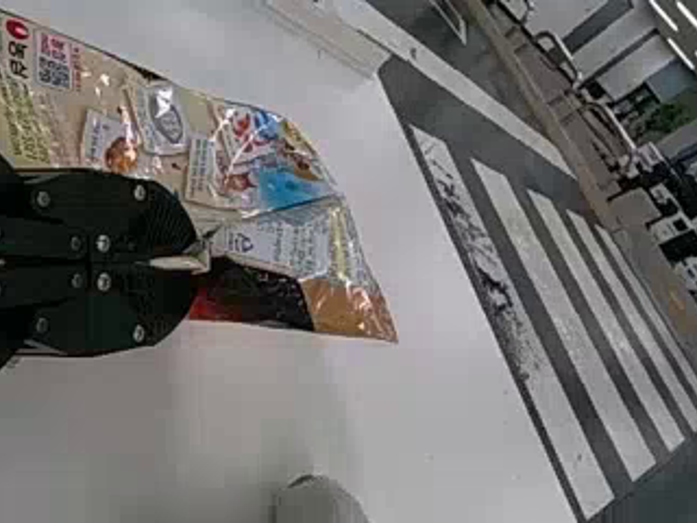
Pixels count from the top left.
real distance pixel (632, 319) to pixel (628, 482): 2.35 m
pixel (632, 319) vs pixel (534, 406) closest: pixel (534, 406)
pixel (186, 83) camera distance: 0.41 m
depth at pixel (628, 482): 2.48 m
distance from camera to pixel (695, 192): 8.40 m
